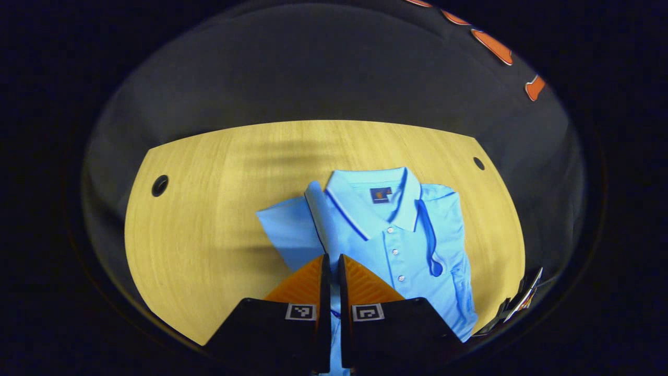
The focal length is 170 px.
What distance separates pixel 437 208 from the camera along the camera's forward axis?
263 mm

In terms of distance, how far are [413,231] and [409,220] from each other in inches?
0.88

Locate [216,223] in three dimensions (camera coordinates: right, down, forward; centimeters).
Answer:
(-18.0, 5.6, 20.7)

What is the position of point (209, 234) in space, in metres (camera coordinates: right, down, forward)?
(-0.189, 0.075, 0.196)

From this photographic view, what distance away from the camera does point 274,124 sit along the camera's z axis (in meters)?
0.32

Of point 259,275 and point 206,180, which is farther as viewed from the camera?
point 206,180

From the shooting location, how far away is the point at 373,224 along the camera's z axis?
23.3 centimetres

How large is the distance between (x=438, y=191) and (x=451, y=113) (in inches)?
10.23

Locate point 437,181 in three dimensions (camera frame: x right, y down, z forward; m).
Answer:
(0.222, -0.023, 0.307)

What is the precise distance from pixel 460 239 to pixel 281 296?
0.31m

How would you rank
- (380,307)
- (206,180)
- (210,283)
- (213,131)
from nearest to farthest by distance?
(380,307) < (210,283) < (206,180) < (213,131)

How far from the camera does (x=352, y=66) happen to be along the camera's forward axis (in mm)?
189

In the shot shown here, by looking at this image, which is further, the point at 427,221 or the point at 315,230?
the point at 427,221

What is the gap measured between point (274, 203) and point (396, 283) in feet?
0.74

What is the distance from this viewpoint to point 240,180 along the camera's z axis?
24.9 cm

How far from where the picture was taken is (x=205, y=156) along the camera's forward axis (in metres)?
0.26

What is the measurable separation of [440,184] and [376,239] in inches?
8.27

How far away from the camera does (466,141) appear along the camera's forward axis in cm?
42.8

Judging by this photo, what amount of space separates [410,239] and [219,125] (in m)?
0.44

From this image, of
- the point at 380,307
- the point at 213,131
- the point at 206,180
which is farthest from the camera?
the point at 213,131

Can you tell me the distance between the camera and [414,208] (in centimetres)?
25.5

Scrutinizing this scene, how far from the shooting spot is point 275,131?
0.31 metres
